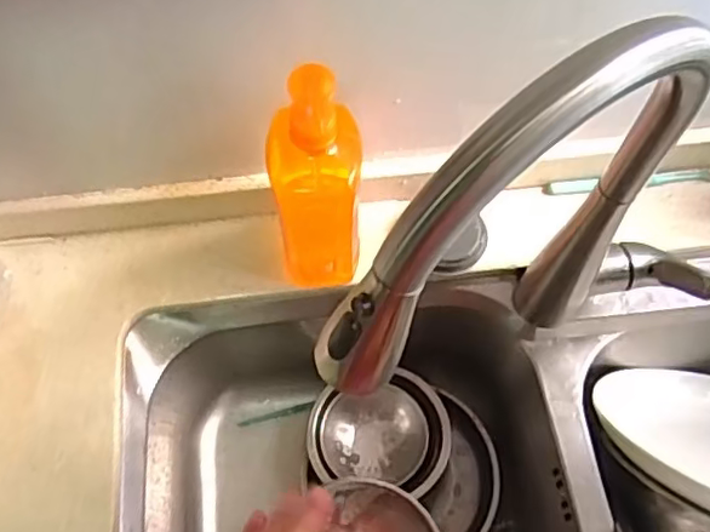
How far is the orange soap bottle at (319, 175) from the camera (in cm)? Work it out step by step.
Edges: (312, 62), (312, 287)
Real size: about 18.5 cm
Apparent size = 287 - 62 = 225 px
Focal length: about 690 px
Distance from the camera = focal length * real size / apparent size = 690 * 18.5 / 225 = 56.7 cm
